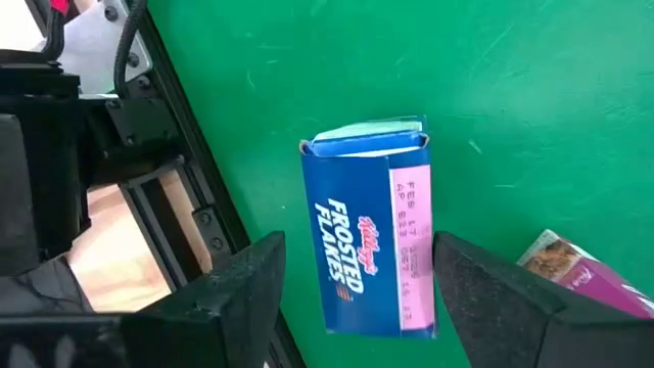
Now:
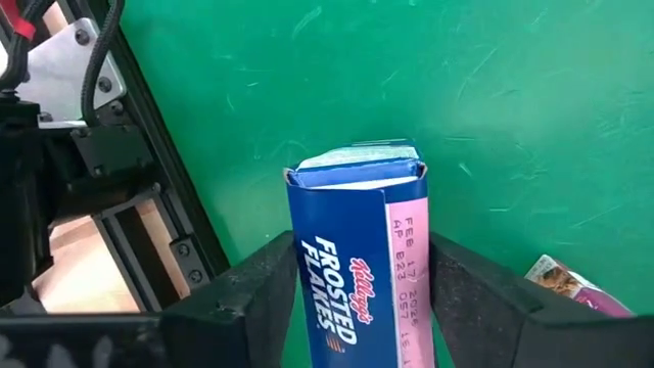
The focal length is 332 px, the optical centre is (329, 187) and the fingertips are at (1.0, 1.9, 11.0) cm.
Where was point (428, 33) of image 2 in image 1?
[441, 15]
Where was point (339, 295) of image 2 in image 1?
[349, 250]
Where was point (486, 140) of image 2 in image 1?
[496, 119]
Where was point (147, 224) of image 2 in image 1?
[170, 195]
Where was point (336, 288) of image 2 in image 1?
[346, 244]
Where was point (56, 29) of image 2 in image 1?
[85, 6]
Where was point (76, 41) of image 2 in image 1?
[105, 17]
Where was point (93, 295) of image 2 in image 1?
[120, 261]
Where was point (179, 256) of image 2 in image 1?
[201, 224]
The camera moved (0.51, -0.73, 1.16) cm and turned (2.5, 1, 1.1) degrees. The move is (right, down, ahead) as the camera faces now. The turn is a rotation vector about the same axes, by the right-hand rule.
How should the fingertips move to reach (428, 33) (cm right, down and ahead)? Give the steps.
In image 1: (441, 15)
Lens distortion: small
Corrected for the turn = (441, 15) rotated by (-2.5, -1, -1.1) degrees = (429, 32)
Parallax in x = 429 - 428 = 1 px, too small to triangulate
Estimated depth ≈ 18.4 cm
Right of the camera = (x - centre x) · depth / focal length = (428 - 329) · 18.4 / 332 = 5.5 cm
Down from the camera = (y - centre y) · depth / focal length = (33 - 187) · 18.4 / 332 = -8.5 cm
From the fingertips = (right, down, depth) - fingertips = (5.5, -8.5, 18.4) - (1.0, 1.9, 11.0) = (4.5, -10.4, 7.4) cm
Would closing now pinch that exact spot? no
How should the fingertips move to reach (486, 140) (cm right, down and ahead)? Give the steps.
In image 1: (496, 119)
Lens distortion: small
Corrected for the turn = (496, 119) rotated by (-2.5, -1, -1.1) degrees = (486, 131)
Parallax in y = 131 - 140 = -9 px, too small to triangulate
Estimated depth ≈ 19.2 cm
Right of the camera = (x - centre x) · depth / focal length = (486 - 329) · 19.2 / 332 = 9.1 cm
Down from the camera = (y - centre y) · depth / focal length = (140 - 187) · 19.2 / 332 = -2.7 cm
From the fingertips = (right, down, depth) - fingertips = (9.1, -2.7, 19.2) - (1.0, 1.9, 11.0) = (8.1, -4.6, 8.2) cm
Would closing now pinch that exact spot? no
